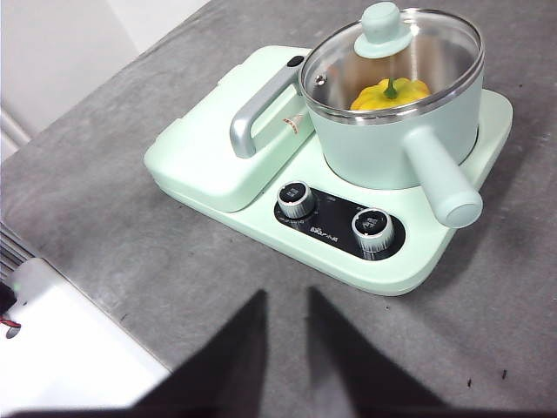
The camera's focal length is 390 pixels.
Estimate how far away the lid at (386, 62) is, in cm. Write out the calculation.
Real span ≈ 15.4 cm
Endpoints: (302, 86), (479, 36)
Span in pixels = √((479 − 302)² + (86 − 36)²) = 184 px
Distance from the camera = focal length × real span ÷ span in pixels = 390 × 15.4 ÷ 184 = 32.6 cm
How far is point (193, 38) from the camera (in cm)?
88.6
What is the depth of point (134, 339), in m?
0.413
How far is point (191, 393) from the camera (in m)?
0.070
